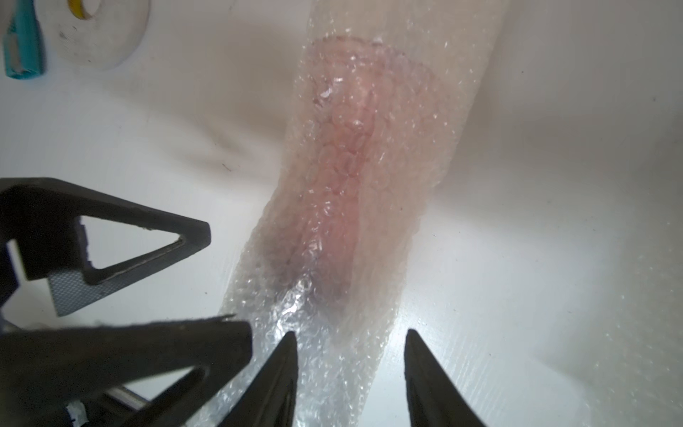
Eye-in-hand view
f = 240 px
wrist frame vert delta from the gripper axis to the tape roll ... up by 12 cm
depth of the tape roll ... 25 cm
